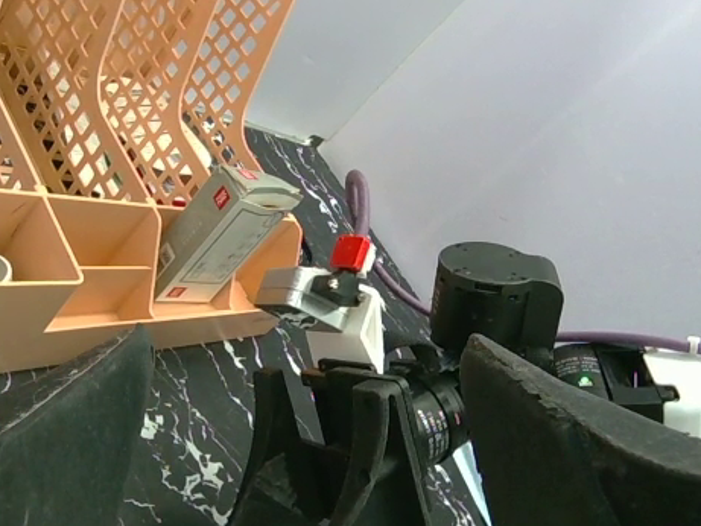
The Euclidean distance from the gripper fingertips to the organizer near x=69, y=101 is 0.379 metres.
